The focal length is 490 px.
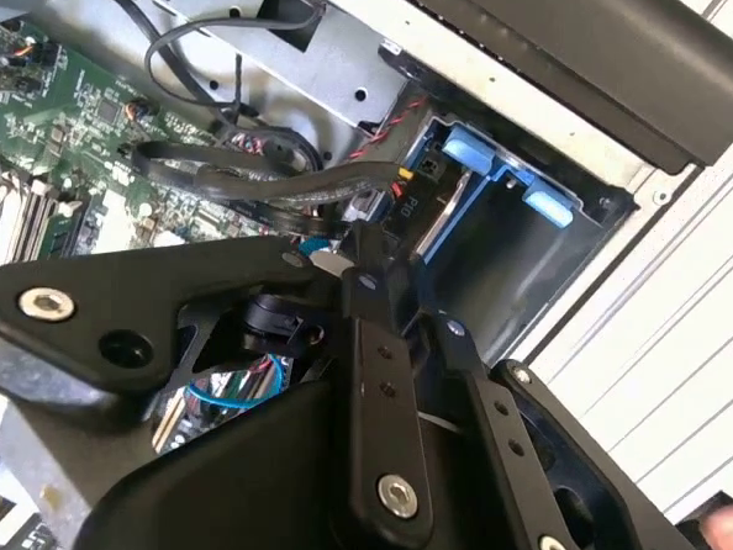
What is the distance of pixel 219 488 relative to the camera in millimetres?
63

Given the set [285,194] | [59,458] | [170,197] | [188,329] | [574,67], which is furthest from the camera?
[170,197]

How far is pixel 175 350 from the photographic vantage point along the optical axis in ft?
0.24

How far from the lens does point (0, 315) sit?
0.06 metres

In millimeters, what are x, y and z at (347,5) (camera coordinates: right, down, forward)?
(-5, -73, 133)

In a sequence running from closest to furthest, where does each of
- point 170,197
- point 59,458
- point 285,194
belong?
point 59,458, point 285,194, point 170,197

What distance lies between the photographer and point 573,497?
3.77 inches

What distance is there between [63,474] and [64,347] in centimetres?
1.6

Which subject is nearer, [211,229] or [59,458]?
[59,458]

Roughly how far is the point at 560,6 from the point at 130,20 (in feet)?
0.87

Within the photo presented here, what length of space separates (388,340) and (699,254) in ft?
0.99

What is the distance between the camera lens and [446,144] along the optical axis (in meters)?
0.16

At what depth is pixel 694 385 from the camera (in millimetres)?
345

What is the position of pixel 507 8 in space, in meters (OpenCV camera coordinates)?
(0.037, -0.070, 0.128)

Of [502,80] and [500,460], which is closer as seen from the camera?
[500,460]

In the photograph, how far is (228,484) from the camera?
64mm

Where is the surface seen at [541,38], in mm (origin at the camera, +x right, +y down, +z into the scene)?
(46, -63, 129)

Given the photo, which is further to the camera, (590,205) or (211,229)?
(211,229)

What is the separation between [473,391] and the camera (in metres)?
0.10

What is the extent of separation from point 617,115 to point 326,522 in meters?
0.13

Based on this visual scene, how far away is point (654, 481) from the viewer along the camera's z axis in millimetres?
382

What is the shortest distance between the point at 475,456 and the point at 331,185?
0.10m

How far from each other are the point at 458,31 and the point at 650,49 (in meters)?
0.05
